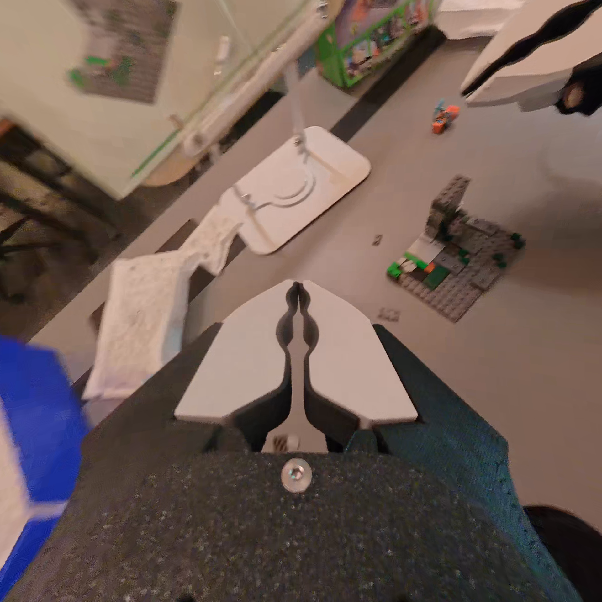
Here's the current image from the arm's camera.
Question: Of the spot at pixel (559, 28) and the spot at pixel (300, 251), which sits deeper in the scene? Reply in plain English.
Answer: Between the spot at pixel (300, 251) and the spot at pixel (559, 28), the one that lies farther from the camera is the spot at pixel (300, 251).

Question: What is the distance between the camera and the spot at pixel (572, 111)? Reply in plain English.
Answer: The spot at pixel (572, 111) lies at roughly 7.2 in from the camera.

Question: How far from the camera would you say the spot at pixel (351, 33) is? Reply in plain English.
Answer: The z-distance from the camera to the spot at pixel (351, 33) is 15.6 in.

Question: Does the spot at pixel (489, 369) lie farther from the camera than the spot at pixel (5, 293)?
Answer: Nope.

Question: Distance of the spot at pixel (380, 149) from the lens? Reply in plain English.
Answer: The depth at the spot at pixel (380, 149) is 15.7 in.

Question: In the actual world, the spot at pixel (380, 149) is how far from the spot at pixel (351, 33)? Reply in plain English.
Answer: distance from the spot at pixel (380, 149) to the spot at pixel (351, 33) is roughly 7.4 in

Question: What's the 3D distance the spot at pixel (300, 251) to the spot at pixel (572, 111)? Reply in plain English.
Answer: The direct distance between the spot at pixel (300, 251) and the spot at pixel (572, 111) works out to 11.2 in.

